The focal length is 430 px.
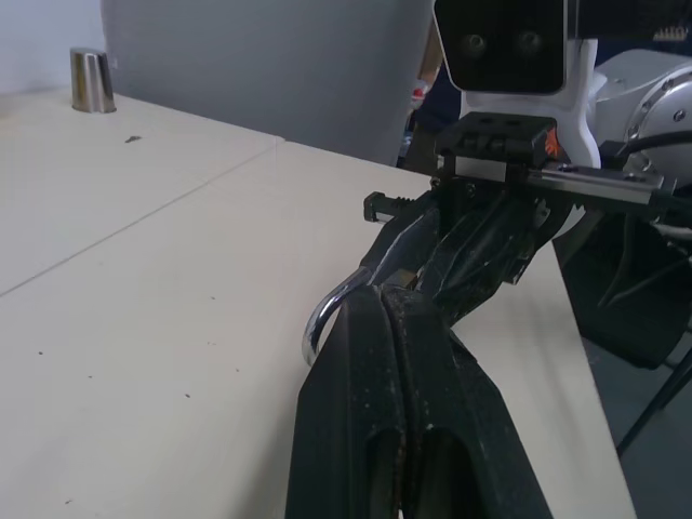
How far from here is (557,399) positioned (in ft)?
0.877

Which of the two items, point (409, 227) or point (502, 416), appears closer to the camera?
point (502, 416)

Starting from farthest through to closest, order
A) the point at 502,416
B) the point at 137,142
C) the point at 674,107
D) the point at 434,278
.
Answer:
the point at 137,142 → the point at 674,107 → the point at 434,278 → the point at 502,416

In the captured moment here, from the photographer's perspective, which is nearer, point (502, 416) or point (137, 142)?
point (502, 416)

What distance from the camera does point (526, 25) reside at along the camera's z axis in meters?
0.123

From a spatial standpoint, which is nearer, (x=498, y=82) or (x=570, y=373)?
(x=498, y=82)

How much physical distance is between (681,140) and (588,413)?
0.168m

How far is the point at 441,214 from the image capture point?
14.4cm

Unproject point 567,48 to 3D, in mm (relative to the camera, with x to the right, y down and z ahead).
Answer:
(66, -64, 125)

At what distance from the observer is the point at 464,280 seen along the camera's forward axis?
112 millimetres

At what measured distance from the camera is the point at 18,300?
259mm

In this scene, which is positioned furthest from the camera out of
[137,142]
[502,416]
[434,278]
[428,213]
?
[137,142]

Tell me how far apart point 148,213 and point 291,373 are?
0.697 ft

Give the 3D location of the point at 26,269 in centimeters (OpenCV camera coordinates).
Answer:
(-21.5, 0.5, 28.1)

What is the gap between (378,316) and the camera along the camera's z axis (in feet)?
0.252

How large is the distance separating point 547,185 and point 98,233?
32.1cm

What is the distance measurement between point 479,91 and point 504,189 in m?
0.036

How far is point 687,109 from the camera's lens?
19.4cm

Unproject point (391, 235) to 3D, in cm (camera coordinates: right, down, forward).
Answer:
(1.3, -0.8, 12.3)

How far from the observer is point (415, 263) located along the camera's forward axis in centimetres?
12.3

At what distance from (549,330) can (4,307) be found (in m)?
0.372

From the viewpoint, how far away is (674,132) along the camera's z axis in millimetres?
188
